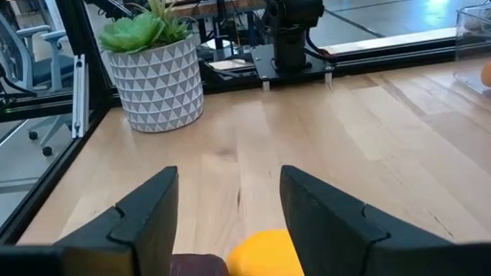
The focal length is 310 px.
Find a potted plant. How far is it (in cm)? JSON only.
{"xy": [149, 45], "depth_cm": 42.8}
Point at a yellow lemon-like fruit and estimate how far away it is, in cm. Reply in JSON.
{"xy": [266, 271], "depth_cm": 19.6}
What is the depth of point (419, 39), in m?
0.601
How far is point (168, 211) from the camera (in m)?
0.084
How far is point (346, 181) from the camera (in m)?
0.314
